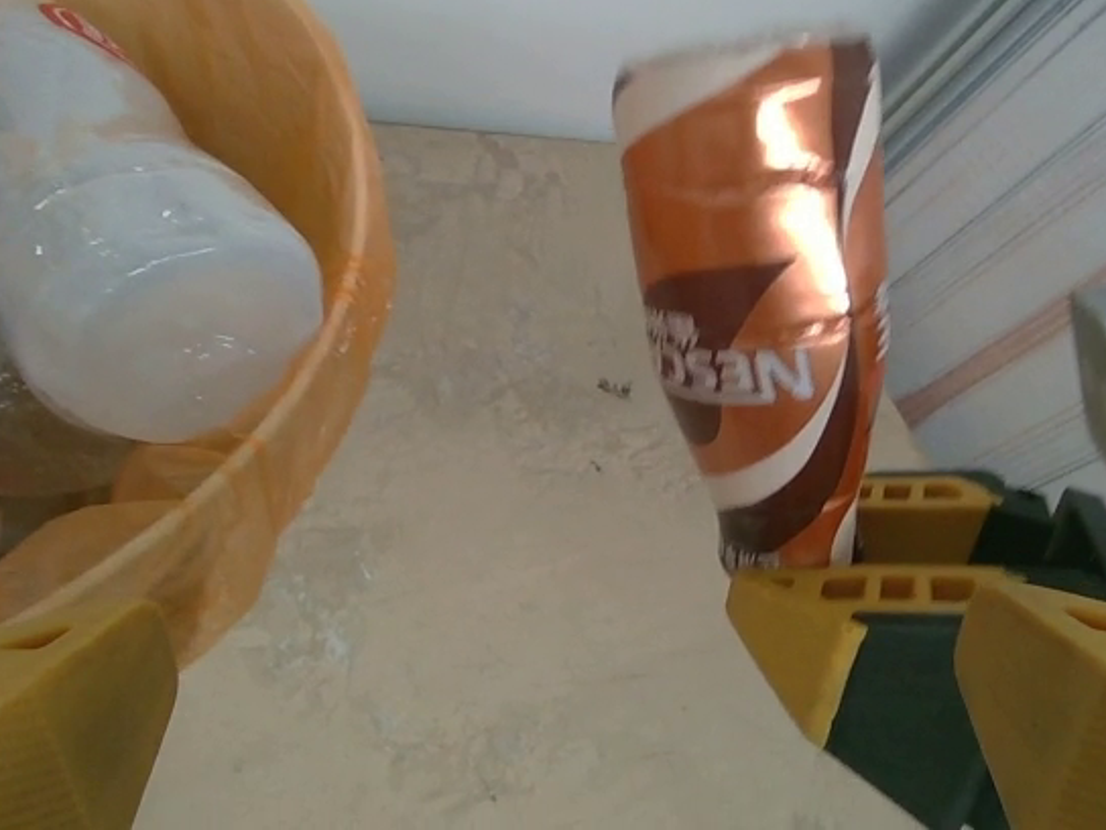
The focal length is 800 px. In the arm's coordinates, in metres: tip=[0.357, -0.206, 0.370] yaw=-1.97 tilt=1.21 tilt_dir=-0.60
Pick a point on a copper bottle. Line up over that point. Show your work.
Copper bottle: at (773, 302)
Where the gripper would land: below the picture
Offset right in the picture ≈ 0.055 m
Offset up in the picture ≈ 0.082 m
Picture right, in the arm's axes = (cos(yaw), sin(yaw)) = (cos(-1.97), sin(-1.97)) = (-0.389, -0.921)
Picture up, in the arm's axes = (-sin(yaw), cos(yaw)) = (0.921, -0.389)
Move = offset right · picture right + offset up · picture up = 0.055 · (-0.389, -0.921) + 0.082 · (0.921, -0.389) = (0.054, -0.083) m
Goal = tip + move = (0.357, -0.206) + (0.054, -0.083) = (0.411, -0.289) m
Distance to move = √(0.054² + (-0.083)²) = 0.099 m
Lined up already (within 0.02 m)? 0.099 ≥ 0.02, so no
